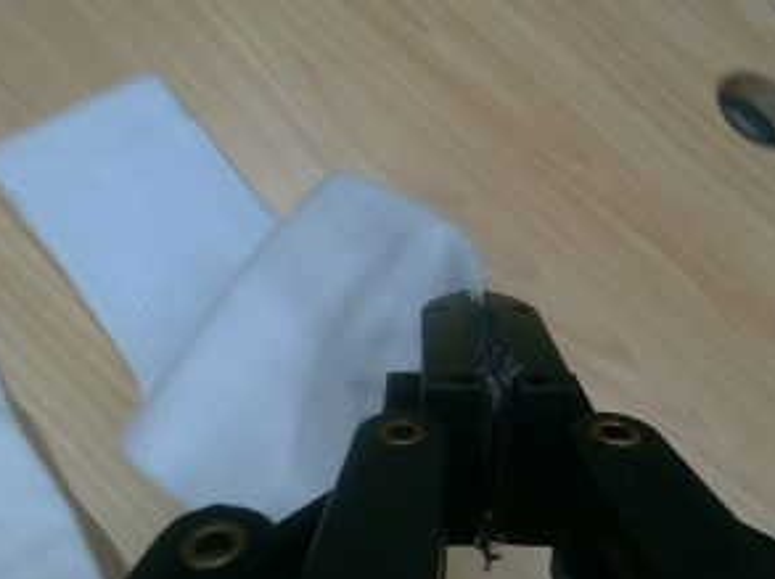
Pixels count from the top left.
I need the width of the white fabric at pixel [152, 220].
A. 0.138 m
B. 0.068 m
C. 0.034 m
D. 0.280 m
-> B.
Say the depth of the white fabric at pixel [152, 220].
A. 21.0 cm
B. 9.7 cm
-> A.
